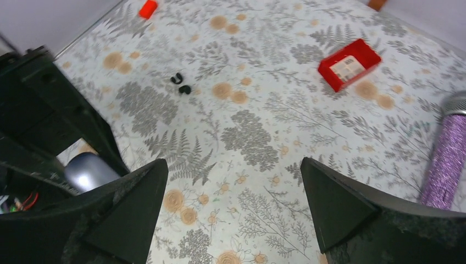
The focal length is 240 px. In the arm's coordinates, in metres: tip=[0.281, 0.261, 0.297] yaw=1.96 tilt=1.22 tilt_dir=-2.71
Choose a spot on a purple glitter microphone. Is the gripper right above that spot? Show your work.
Purple glitter microphone: at (445, 159)
Where the gripper would land: (253, 199)
Gap right in the image ≈ 0.313 m
Gap up in the image ≈ 0.057 m
Image right, in the arm's axes = (cos(yaw), sin(yaw)) = (cos(1.96), sin(1.96)) = (-0.379, 0.925)
Image up, in the arm's axes = (-sin(yaw), cos(yaw)) = (-0.925, -0.379)
Move = gap right × image right + gap up × image up = 0.313 × (-0.379, 0.925) + 0.057 × (-0.925, -0.379) = (-0.171, 0.268) m
Target = tip + move = (0.281, 0.261) + (-0.171, 0.268) = (0.110, 0.529) m
Length of the move = √((-0.171)² + 0.268²) = 0.318 m
Lined up (within 0.02 m)? 0.318 ≥ 0.02, so no
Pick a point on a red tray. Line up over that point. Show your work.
Red tray: at (349, 63)
Where the gripper would land: (253, 199)
Gap right in the image ≈ 0.203 m
Gap up in the image ≈ 0.267 m
Image right, in the arm's axes = (cos(yaw), sin(yaw)) = (cos(1.96), sin(1.96)) = (-0.379, 0.925)
Image up, in the arm's axes = (-sin(yaw), cos(yaw)) = (-0.925, -0.379)
Move = gap right × image right + gap up × image up = 0.203 × (-0.379, 0.925) + 0.267 × (-0.925, -0.379) = (-0.324, 0.087) m
Target = tip + move = (0.281, 0.261) + (-0.324, 0.087) = (-0.043, 0.348) m
Length of the move = √((-0.324)² + 0.087²) = 0.335 m
Lined up already (within 0.02 m)? 0.335 ≥ 0.02, so no
